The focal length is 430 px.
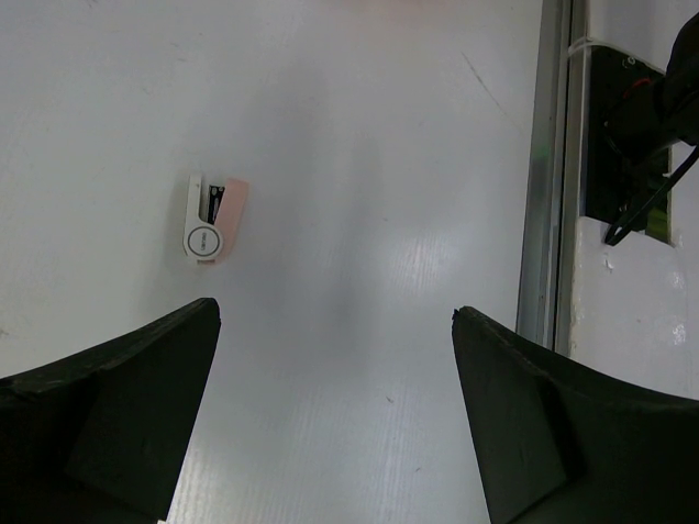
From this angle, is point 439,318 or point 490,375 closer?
point 490,375

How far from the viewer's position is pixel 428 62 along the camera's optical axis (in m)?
0.405

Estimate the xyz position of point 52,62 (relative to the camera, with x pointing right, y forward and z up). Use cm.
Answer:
(-21.5, 31.0, 14.4)

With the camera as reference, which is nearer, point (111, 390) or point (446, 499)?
point (111, 390)

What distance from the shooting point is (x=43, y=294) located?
28.2 centimetres

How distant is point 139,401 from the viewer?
97 mm

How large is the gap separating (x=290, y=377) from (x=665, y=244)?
41.1cm

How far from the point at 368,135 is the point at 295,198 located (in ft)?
0.290

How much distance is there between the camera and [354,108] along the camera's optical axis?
374 millimetres

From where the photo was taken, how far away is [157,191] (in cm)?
31.5

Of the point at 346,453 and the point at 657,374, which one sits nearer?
the point at 346,453

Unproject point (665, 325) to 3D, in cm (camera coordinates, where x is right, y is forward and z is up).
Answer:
(31.8, 42.9, -6.4)

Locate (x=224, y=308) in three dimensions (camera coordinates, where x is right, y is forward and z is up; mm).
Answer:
(-91, 313, -34)

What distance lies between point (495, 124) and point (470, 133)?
0.101ft

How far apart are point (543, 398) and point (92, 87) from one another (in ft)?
1.179

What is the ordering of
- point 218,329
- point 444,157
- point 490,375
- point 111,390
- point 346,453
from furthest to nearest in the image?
1. point 444,157
2. point 346,453
3. point 218,329
4. point 490,375
5. point 111,390

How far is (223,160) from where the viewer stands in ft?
1.091

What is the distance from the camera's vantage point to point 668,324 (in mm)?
430

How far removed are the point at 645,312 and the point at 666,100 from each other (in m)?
0.199

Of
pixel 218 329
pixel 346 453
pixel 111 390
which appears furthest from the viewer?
pixel 346 453

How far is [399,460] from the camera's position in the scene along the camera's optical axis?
0.330 metres

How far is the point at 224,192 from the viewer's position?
12.07 inches

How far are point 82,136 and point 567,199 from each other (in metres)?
0.432
